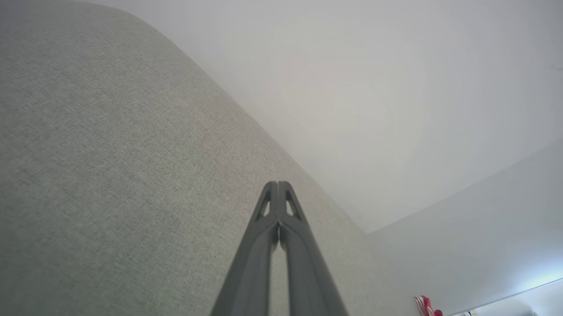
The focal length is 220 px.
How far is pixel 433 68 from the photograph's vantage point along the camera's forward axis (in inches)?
20.18

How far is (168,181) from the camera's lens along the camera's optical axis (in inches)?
8.18

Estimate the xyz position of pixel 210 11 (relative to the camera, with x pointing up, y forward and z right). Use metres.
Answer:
(0.329, 0.506, -0.164)

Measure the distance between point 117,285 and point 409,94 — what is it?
2.151ft

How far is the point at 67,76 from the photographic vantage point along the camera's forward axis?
200 mm

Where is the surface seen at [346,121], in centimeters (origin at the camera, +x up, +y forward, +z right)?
(8.3, 62.2, 19.2)

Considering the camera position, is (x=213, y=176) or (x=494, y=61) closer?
(x=213, y=176)

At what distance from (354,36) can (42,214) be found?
589 mm

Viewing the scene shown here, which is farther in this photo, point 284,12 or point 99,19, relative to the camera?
point 284,12

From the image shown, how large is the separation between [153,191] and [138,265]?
6.1 centimetres

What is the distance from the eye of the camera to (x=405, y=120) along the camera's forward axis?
0.596 m

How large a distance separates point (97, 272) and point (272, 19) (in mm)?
557

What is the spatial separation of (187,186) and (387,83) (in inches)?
21.23

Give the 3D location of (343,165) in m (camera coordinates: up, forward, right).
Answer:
(-0.051, 0.701, 0.207)

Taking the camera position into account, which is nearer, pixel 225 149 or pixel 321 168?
pixel 225 149

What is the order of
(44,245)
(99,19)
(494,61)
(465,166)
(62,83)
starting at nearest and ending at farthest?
(44,245)
(62,83)
(99,19)
(494,61)
(465,166)

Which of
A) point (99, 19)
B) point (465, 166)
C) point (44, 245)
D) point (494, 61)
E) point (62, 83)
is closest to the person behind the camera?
point (44, 245)

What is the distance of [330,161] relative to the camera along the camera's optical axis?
2.296 ft

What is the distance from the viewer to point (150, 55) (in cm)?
32.8

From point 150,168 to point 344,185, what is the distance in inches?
25.70

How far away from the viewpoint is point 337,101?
0.597 meters

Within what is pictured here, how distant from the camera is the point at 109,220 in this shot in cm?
15.7

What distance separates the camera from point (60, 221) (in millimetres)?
137
